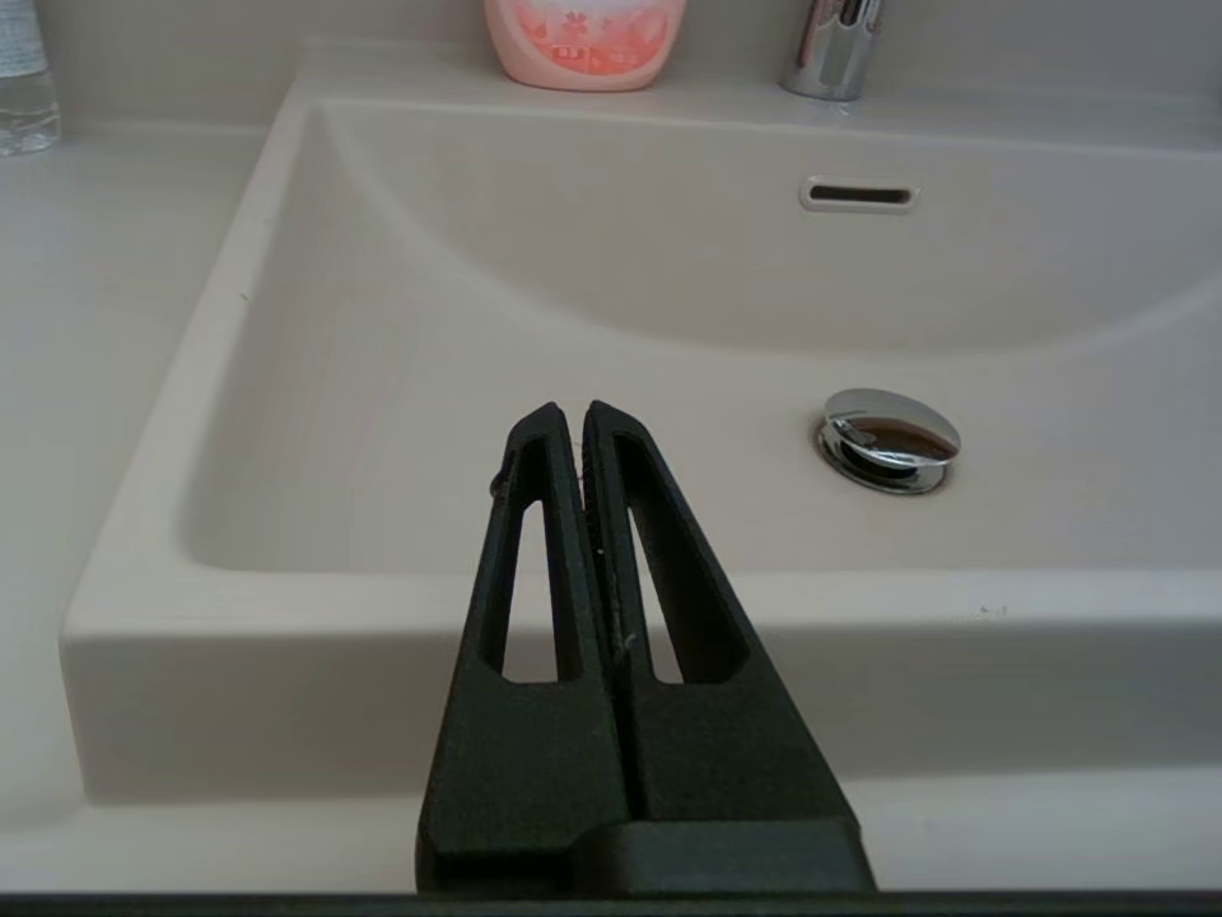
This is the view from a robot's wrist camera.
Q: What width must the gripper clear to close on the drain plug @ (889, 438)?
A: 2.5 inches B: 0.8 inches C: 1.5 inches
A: A
